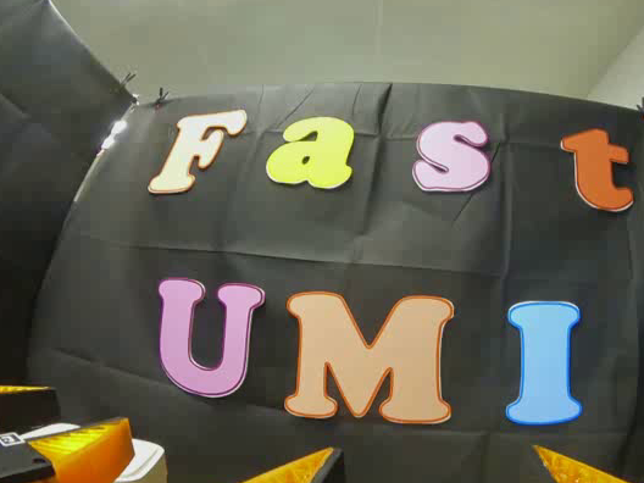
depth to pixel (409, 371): 29.0 inches.
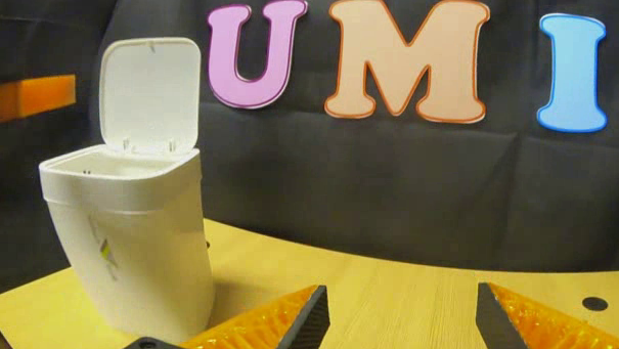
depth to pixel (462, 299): 21.1 inches.
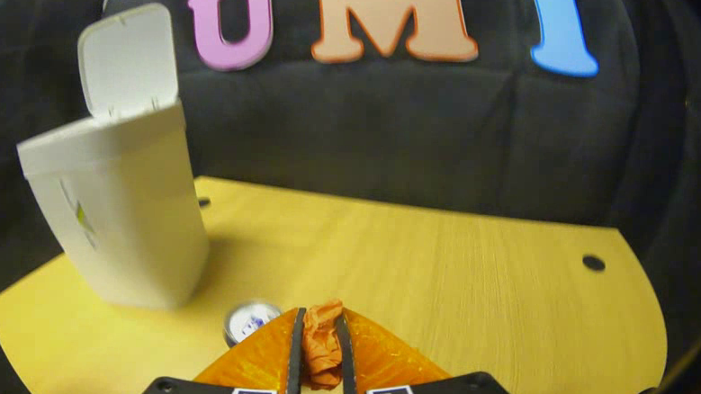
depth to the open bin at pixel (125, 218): 9.7 inches.
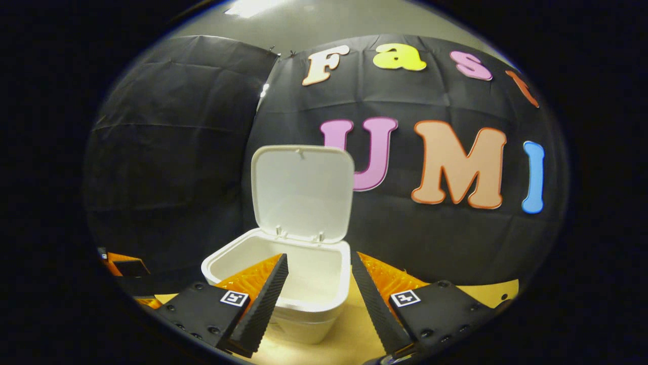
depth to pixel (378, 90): 19.6 inches.
